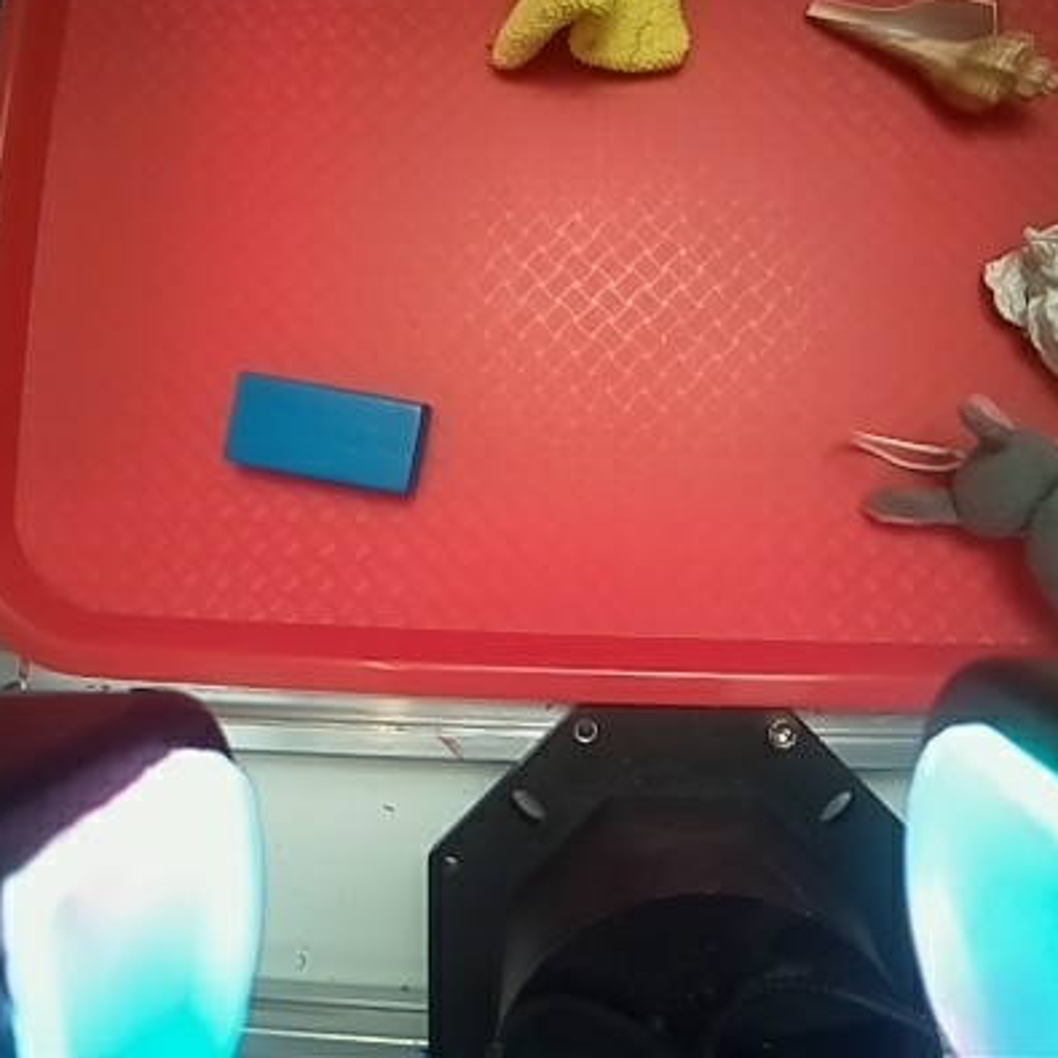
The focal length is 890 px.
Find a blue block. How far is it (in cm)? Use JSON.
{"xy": [330, 432], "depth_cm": 30.2}
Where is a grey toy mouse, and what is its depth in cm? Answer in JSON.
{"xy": [1051, 507], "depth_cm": 27.2}
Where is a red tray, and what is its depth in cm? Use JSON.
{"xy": [30, 550], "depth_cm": 31.0}
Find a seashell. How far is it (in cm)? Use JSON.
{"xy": [949, 52], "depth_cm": 30.7}
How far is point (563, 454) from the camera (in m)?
0.308
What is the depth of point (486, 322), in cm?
31.3
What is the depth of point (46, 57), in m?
0.325
